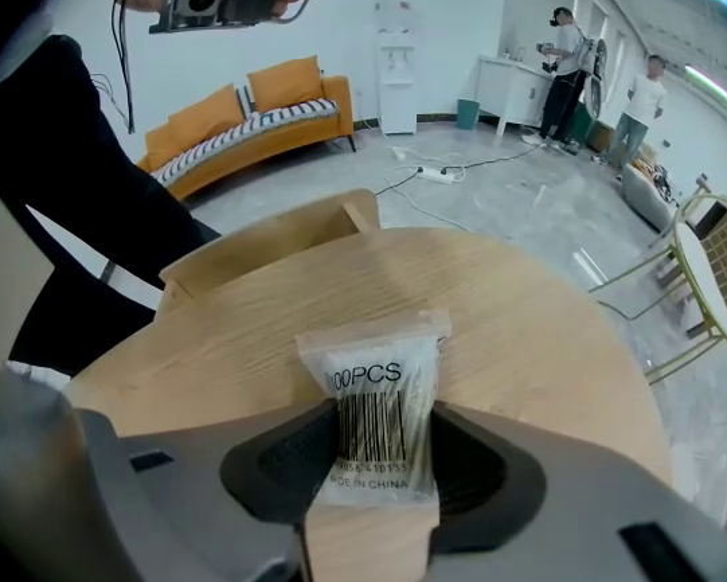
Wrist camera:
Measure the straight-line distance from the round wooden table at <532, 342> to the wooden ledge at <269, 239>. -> 37.2 centimetres.
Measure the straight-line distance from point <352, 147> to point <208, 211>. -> 112.6 centimetres.
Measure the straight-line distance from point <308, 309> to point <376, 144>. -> 177.0 centimetres.
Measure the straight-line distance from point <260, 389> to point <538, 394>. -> 18.6 centimetres.
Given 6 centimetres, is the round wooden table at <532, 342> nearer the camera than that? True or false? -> False.
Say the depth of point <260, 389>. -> 12.2 centimetres.
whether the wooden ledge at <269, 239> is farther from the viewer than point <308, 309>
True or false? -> True.
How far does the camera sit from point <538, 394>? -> 9.5 centimetres.
